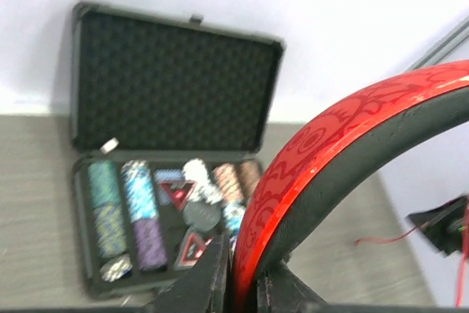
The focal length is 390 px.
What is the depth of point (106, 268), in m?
0.525
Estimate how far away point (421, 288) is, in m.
0.883
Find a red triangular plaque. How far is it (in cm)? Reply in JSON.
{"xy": [176, 188], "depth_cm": 63.2}
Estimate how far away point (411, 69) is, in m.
0.899
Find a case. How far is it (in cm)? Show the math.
Position in the image: (175, 78)
Edge pixels: (143, 289), (180, 20)
Span in the image = √((180 - 143)² + (289 - 20)²) = 272 px
Actual span ≈ 39.1 cm
Distance = focal length · actual span / span in the image = 390 · 39.1 / 272 = 56.1 cm
